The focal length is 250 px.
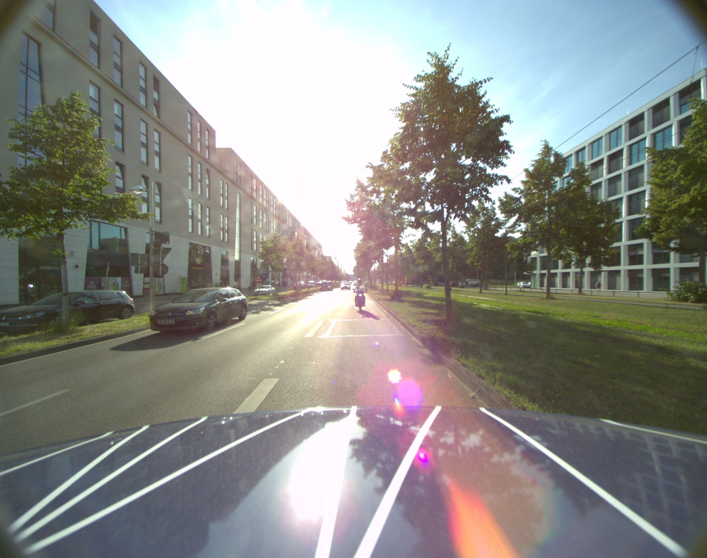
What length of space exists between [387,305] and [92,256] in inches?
984

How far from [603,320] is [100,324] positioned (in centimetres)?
2117

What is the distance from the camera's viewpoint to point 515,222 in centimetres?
1852

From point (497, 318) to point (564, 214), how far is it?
36.5ft

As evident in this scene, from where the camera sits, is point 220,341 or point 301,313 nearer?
point 220,341

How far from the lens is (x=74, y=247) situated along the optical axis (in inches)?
769

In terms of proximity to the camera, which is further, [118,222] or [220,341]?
[118,222]

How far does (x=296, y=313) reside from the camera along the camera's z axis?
544 inches

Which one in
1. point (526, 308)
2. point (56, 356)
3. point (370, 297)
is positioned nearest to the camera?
point (56, 356)

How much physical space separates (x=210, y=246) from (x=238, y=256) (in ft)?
30.8

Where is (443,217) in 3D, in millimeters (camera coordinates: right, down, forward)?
(2623, -1790, 7301)

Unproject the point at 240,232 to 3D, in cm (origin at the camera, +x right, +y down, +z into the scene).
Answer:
(-2173, -886, 4800)

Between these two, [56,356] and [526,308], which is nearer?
[56,356]

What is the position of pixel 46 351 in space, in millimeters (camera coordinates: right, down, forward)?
(-7710, 1828, 6262)

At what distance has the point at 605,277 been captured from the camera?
122 feet

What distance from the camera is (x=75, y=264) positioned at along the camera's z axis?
64.4ft

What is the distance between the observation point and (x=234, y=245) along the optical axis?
4520 cm

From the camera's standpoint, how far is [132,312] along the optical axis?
11957 mm

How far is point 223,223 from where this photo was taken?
137 feet

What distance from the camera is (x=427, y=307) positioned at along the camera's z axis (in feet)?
46.0

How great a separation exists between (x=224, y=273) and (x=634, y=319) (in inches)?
1807

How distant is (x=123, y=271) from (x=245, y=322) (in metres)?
21.3

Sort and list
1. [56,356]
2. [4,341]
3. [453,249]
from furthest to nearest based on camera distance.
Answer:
1. [453,249]
2. [4,341]
3. [56,356]
